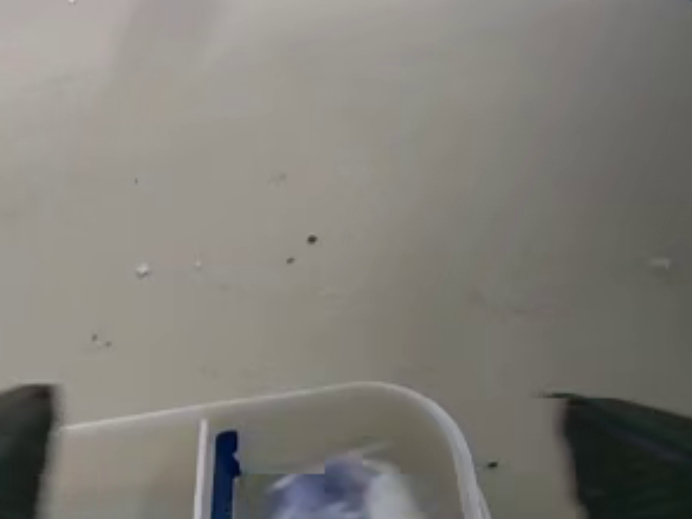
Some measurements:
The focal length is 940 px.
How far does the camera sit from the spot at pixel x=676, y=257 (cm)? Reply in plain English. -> The depth of the spot at pixel x=676, y=257 is 15.8 centimetres.
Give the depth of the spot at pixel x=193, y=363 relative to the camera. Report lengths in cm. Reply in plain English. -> The camera is separated from the spot at pixel x=193, y=363 by 15.6 centimetres.
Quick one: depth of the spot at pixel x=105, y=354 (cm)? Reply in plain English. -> Along the camera's viewing axis, the spot at pixel x=105, y=354 is 16.2 centimetres out.
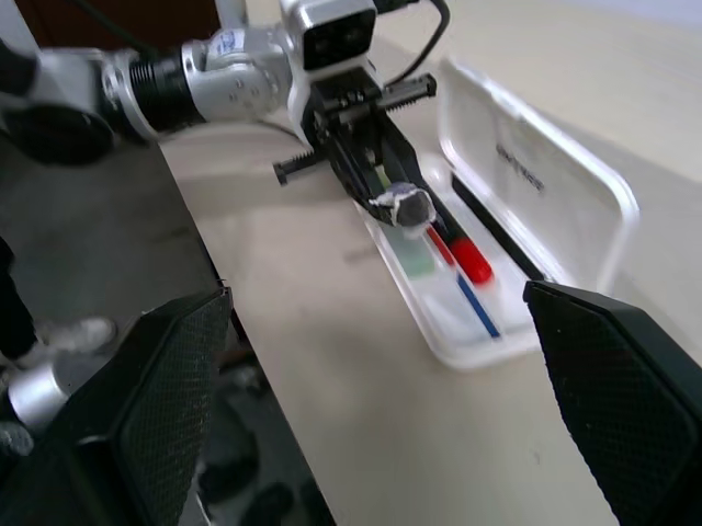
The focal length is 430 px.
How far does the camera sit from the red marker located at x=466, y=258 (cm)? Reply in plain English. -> The depth of the red marker located at x=466, y=258 is 28.4 centimetres.
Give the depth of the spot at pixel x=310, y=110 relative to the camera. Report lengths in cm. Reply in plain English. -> The camera is separated from the spot at pixel x=310, y=110 by 27.6 centimetres.
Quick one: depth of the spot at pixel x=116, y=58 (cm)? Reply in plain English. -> Along the camera's viewing axis, the spot at pixel x=116, y=58 is 30.5 centimetres out.
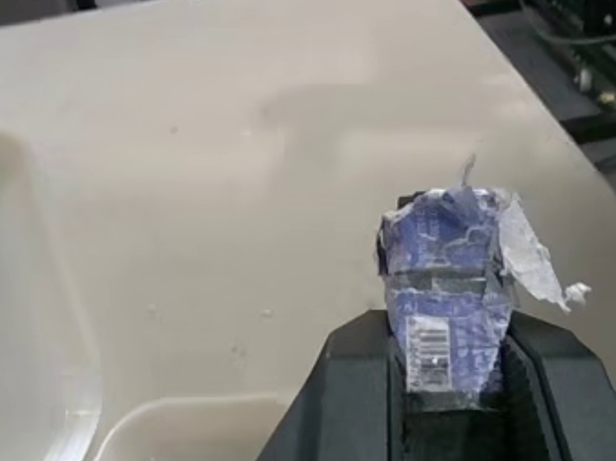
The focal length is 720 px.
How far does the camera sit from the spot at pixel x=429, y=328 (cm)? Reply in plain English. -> The depth of the spot at pixel x=429, y=328 is 8.7 centimetres.
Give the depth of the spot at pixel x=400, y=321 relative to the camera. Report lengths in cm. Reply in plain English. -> The camera is separated from the spot at pixel x=400, y=321 by 8.9 centimetres.
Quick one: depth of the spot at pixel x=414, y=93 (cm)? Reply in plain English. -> Along the camera's viewing axis, the spot at pixel x=414, y=93 is 38.4 centimetres out.
